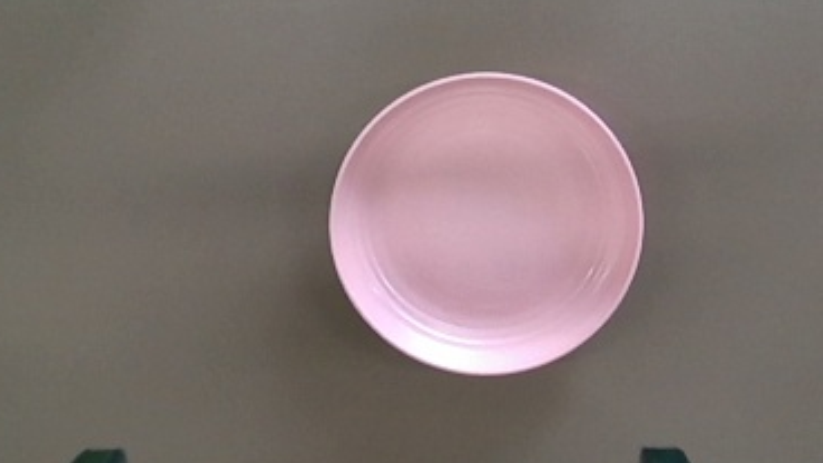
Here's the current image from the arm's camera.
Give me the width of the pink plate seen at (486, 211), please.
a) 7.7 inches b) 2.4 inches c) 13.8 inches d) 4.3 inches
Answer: a
